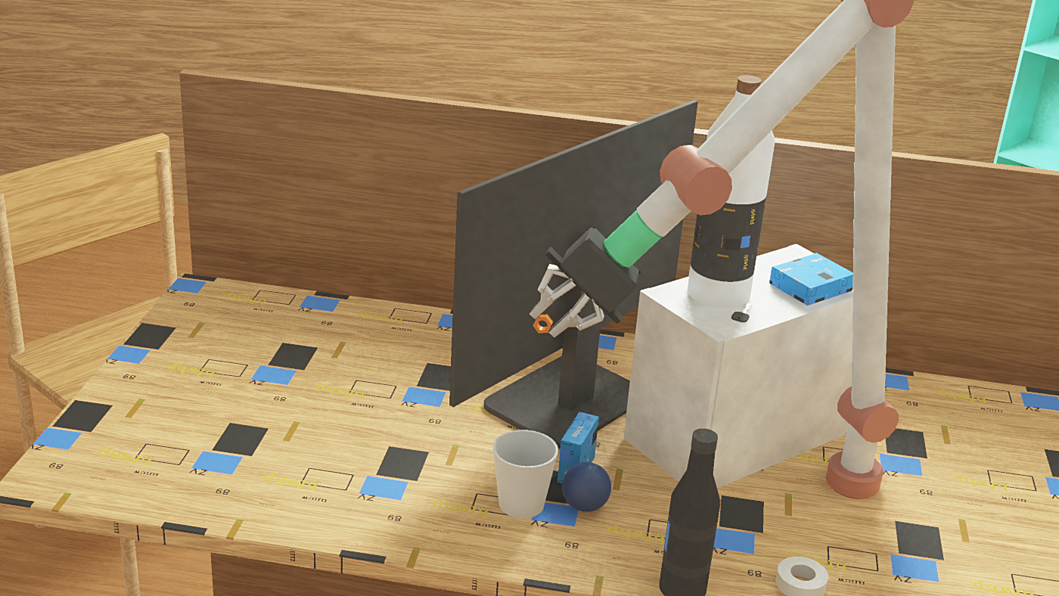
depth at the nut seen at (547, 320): 5.2ft
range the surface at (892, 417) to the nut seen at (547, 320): 1.8ft
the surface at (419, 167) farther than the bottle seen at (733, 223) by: 1.6ft
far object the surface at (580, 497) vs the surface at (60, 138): the surface at (60, 138)
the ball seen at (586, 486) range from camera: 5.9ft
